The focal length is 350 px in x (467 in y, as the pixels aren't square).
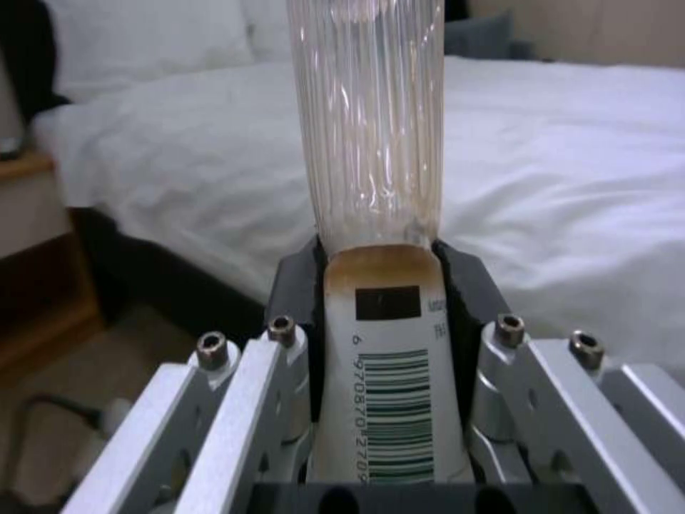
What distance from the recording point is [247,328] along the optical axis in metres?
0.654

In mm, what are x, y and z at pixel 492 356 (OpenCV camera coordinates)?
(37, 18, 82)

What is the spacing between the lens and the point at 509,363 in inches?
3.09

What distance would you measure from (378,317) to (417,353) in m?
0.013

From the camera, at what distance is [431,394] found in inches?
3.60

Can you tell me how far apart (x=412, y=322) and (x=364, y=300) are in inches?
0.54

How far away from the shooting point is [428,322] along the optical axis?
0.310 ft

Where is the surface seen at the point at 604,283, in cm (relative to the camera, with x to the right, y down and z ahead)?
(24.1, 2.0, 30.5)

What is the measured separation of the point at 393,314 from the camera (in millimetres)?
94

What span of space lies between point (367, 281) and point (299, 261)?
0.087 ft

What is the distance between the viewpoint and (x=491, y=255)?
0.359 metres

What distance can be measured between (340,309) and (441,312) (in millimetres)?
29

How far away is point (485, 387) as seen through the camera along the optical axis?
0.277 ft

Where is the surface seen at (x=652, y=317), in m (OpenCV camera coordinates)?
(0.268, 0.040, 0.287)

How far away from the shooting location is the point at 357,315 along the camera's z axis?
0.096 metres

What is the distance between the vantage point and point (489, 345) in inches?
3.26
